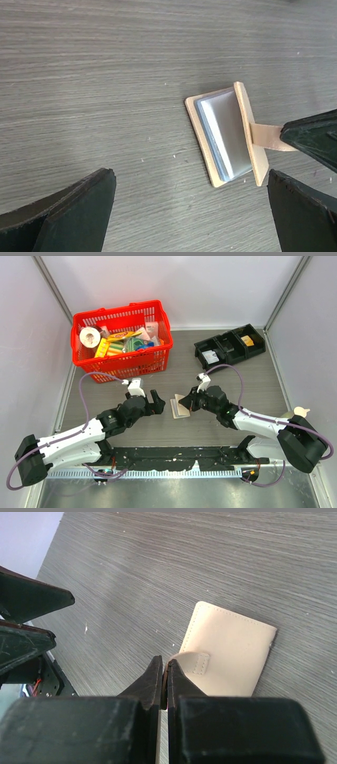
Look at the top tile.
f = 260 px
**lateral delta fingertips to the card holder at pixel (227, 137)
(in m) A rough figure will do. Answer in JSON. Count right as positive.**
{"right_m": 0.04}

**how much further does the gripper need to advance to be level with the card holder at pixel (227, 137)
(in m) A rough figure will do. Answer in JSON.**
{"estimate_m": 0.12}

